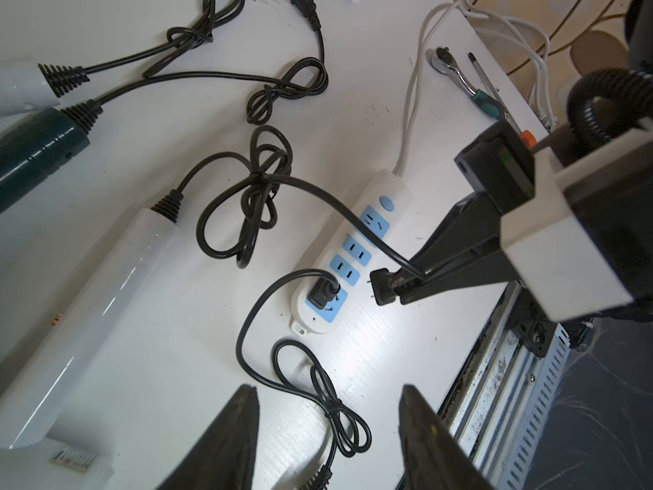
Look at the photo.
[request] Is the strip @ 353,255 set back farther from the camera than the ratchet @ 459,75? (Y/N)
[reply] N.
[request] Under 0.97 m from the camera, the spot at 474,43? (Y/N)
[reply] Y.
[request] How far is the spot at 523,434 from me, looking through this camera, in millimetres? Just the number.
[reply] 348
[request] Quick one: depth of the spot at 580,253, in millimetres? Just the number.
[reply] 83
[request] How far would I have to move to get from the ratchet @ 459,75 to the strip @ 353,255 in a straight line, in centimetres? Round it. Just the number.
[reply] 33
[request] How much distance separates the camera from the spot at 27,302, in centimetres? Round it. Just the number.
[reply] 21
